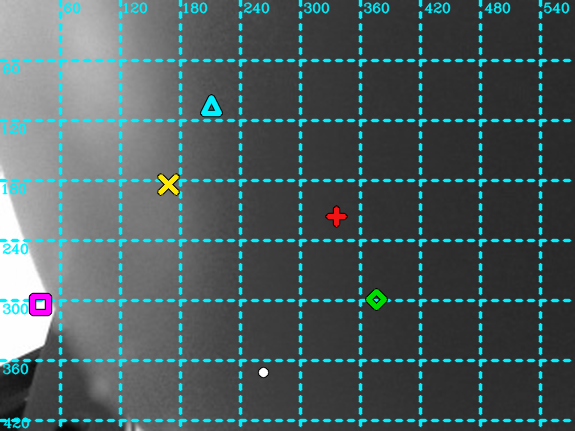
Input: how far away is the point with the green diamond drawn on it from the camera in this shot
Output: About 4.3 centimeters.
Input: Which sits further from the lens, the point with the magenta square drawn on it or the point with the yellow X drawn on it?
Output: The point with the magenta square drawn on it.
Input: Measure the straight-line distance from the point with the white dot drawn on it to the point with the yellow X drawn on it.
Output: About 2.5 centimeters.
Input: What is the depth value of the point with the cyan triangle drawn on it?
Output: About 4.0 centimeters.
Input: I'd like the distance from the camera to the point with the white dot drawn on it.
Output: About 4.7 centimeters.
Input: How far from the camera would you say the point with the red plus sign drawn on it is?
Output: About 4.1 centimeters.
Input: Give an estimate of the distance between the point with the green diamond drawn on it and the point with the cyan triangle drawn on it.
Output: About 2.7 centimeters.
